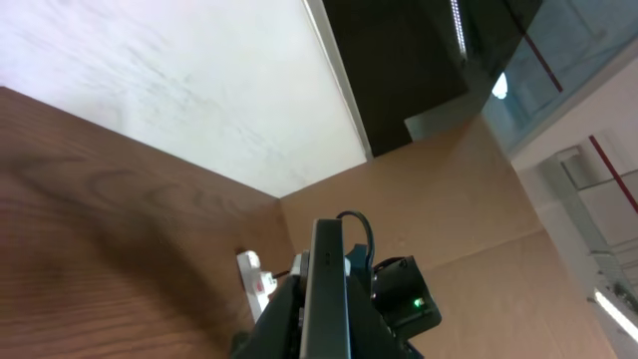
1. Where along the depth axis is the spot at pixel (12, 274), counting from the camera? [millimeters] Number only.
309
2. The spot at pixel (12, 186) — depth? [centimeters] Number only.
34.0
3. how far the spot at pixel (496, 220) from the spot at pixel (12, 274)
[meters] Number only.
1.075
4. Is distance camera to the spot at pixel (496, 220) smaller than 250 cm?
yes
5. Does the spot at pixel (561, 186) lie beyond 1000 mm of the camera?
yes
